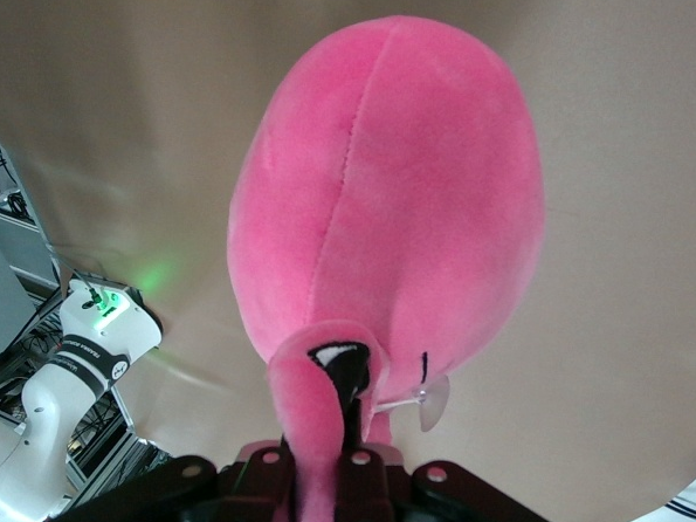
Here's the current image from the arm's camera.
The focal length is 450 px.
i need the depth for the spot at pixel (331, 166)
[A] 34.5 centimeters
[B] 15.8 centimeters
Answer:
[B] 15.8 centimeters
Given the spot at pixel (95, 311) and the spot at pixel (365, 118), return the one closer to the camera.
[A] the spot at pixel (365, 118)
[B] the spot at pixel (95, 311)
Answer:
[A] the spot at pixel (365, 118)
Check whether the distance from the camera to the spot at pixel (518, 519) is below 21 centimeters.
[A] No
[B] Yes
Answer:
[B] Yes
Estimate the camera's range to the spot at pixel (493, 304).
[A] 41.0 centimeters
[B] 17.6 centimeters
[C] 26.9 centimeters
Answer:
[B] 17.6 centimeters
Estimate, in the real 3D scene, the distance from the spot at pixel (402, 177) to the spot at pixel (518, 519).
[A] 10.8 centimeters
[B] 5.5 centimeters
[C] 40.8 centimeters
[D] 20.9 centimeters
Answer:
[A] 10.8 centimeters
